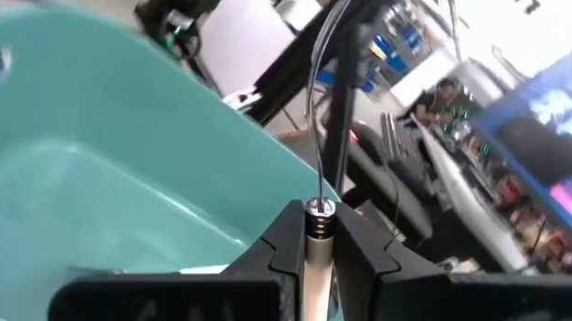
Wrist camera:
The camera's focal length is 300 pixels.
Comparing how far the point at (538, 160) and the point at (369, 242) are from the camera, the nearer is the point at (369, 242).
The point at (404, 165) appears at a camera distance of 0.723 m.
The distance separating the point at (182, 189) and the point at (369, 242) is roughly 0.252 m.
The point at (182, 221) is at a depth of 0.291 m.
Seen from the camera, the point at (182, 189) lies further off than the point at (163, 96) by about 0.045 m.
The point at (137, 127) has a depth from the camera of 0.264 m.
